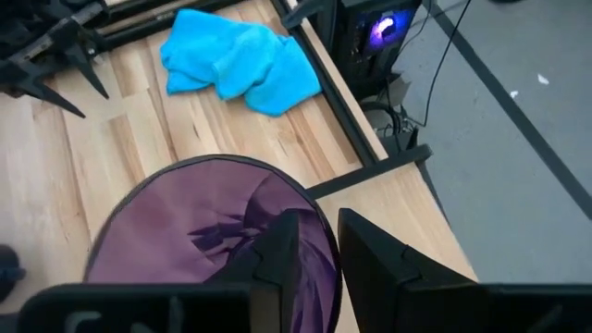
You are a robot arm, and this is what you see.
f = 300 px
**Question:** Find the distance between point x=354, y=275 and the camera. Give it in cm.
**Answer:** 9.0 cm

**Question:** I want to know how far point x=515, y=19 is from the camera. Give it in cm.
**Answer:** 148.8 cm

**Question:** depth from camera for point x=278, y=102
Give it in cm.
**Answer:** 45.6 cm

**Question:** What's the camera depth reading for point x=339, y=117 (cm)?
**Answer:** 45.3 cm

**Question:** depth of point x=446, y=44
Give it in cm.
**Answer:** 143.7 cm

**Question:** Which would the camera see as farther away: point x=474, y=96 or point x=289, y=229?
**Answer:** point x=474, y=96

